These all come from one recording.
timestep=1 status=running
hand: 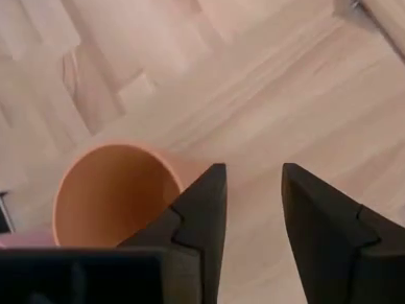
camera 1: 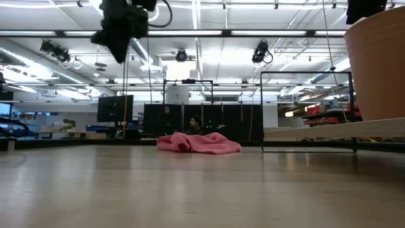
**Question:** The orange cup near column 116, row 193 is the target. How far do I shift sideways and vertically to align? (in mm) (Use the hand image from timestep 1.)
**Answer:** 93 millimeters to the left, 84 millimeters down.

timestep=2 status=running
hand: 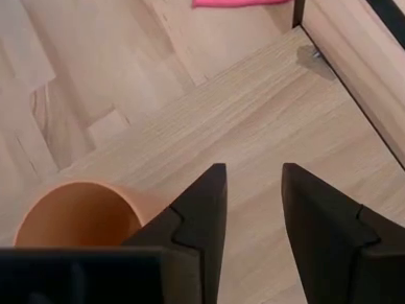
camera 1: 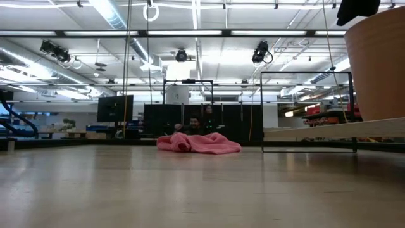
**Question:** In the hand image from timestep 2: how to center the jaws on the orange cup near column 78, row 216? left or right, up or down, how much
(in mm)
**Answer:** 116 millimeters to the left, 93 millimeters down.

